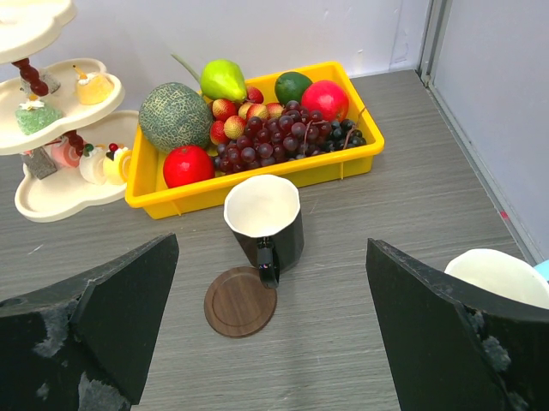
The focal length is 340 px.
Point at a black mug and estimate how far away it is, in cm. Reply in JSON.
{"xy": [262, 214], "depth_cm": 38.2}
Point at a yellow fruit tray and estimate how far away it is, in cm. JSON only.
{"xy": [141, 184], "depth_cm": 50.7}
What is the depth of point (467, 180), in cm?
47.8
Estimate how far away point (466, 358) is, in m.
0.07
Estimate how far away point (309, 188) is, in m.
0.51
